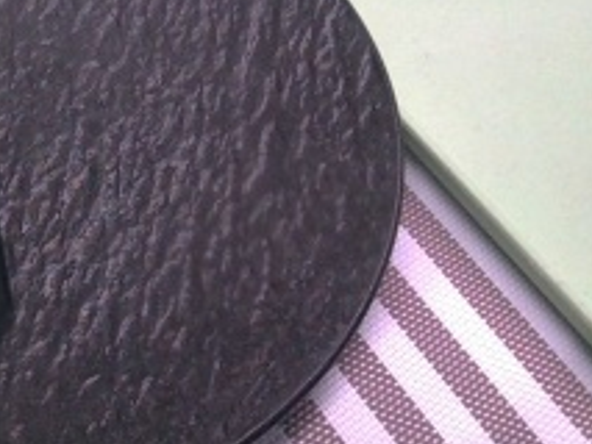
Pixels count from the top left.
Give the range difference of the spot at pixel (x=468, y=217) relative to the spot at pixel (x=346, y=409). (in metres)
Around 0.037 m
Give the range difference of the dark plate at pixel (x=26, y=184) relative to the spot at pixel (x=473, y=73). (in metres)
Around -0.059 m
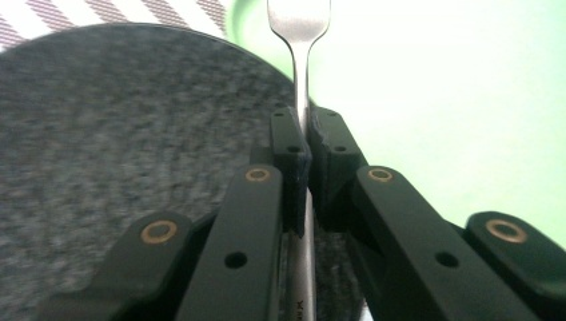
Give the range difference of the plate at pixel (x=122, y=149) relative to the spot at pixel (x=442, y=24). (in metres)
Around -0.047 m
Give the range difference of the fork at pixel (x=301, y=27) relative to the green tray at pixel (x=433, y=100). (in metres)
Around -0.053 m
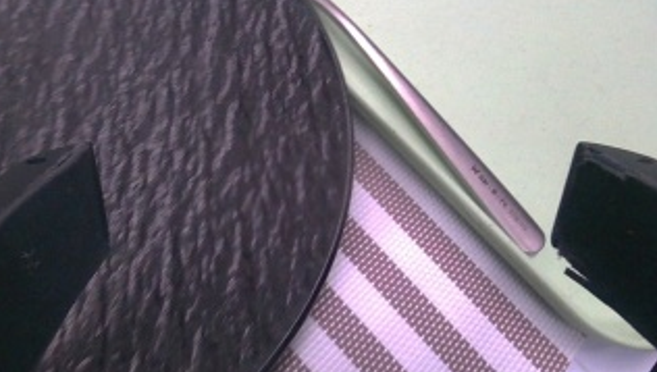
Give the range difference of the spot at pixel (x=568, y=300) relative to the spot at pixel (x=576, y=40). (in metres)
Around -0.056 m
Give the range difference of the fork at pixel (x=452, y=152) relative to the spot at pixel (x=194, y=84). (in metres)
Around 0.022 m
